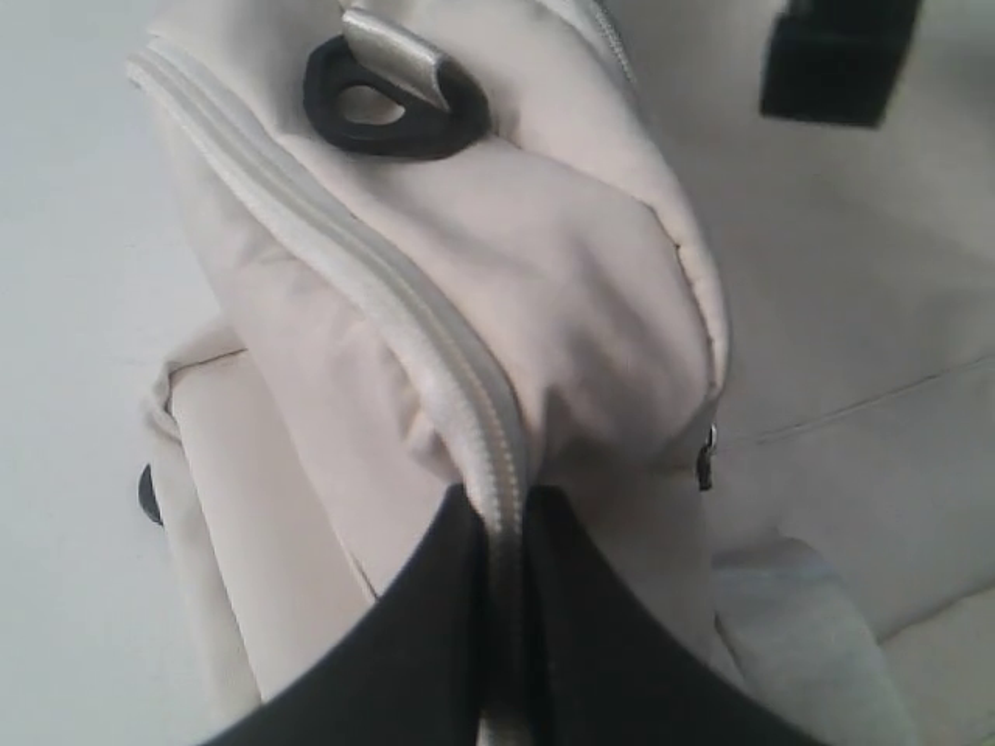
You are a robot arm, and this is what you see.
> how do i move the hand so it points straight at the white zipper seen at [464, 389], left/right and up/down
Reply in plain English.
0.6 cm to the left and 2.7 cm up, then it's aligned.
